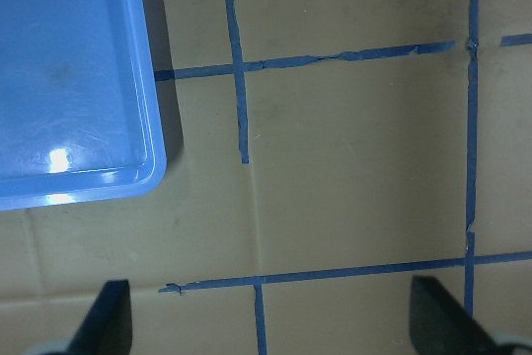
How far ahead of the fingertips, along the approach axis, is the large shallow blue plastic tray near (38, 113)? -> 32.2 cm
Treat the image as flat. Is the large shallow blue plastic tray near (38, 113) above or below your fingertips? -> above
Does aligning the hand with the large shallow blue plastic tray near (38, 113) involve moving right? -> no
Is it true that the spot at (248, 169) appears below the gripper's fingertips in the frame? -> no
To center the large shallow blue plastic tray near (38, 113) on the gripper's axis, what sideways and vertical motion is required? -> left: 21.7 cm and up: 3.2 cm
